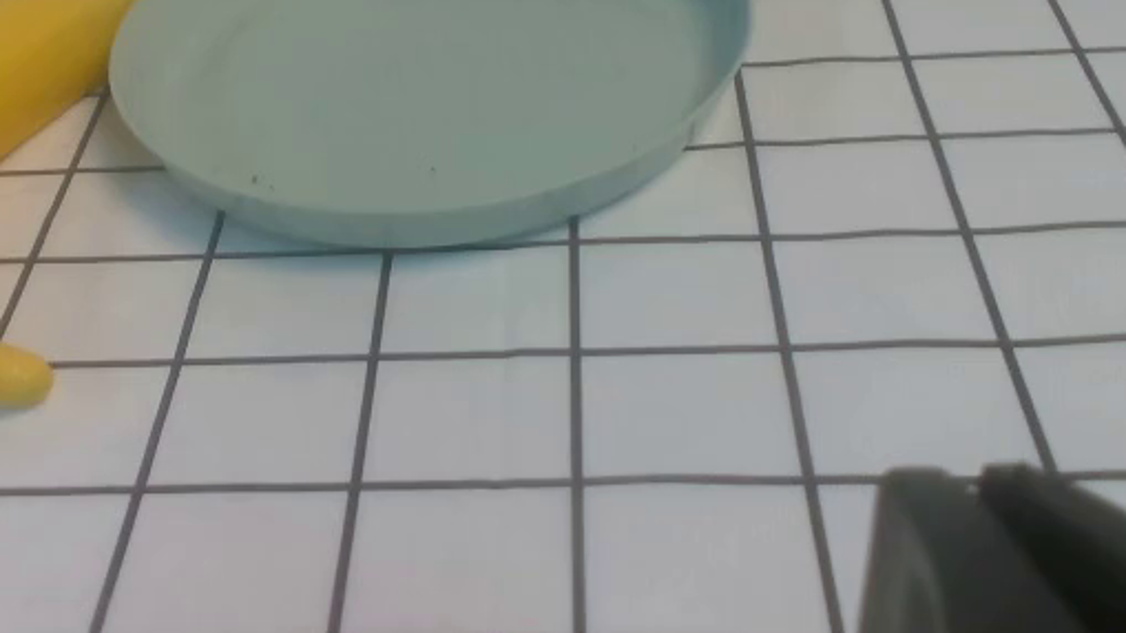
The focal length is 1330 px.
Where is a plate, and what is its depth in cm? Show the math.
Location: (432, 60)
Edge pixels: (111, 75), (745, 45)
Apparent span = sqrt((745 - 111)^2 + (75 - 45)^2) = 635 px
Actual span ≈ 18.0 cm
Distance from the camera = focal length * actual span / apparent span = 1330 * 18.0 / 635 = 37.7 cm
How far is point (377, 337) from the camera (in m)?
0.324
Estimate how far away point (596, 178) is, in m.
0.337
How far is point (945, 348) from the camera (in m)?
0.309
